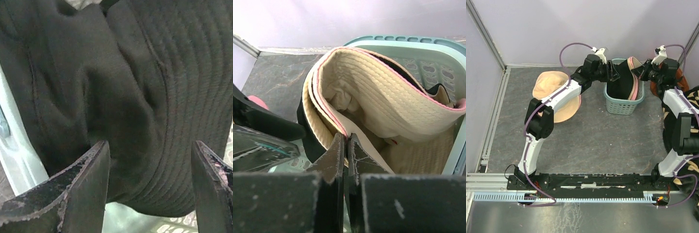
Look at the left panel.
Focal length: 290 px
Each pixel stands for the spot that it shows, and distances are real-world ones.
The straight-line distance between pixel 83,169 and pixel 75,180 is 1 centimetre.
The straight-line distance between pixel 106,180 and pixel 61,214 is 6 centimetres.
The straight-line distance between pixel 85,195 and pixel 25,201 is 2 centimetres.
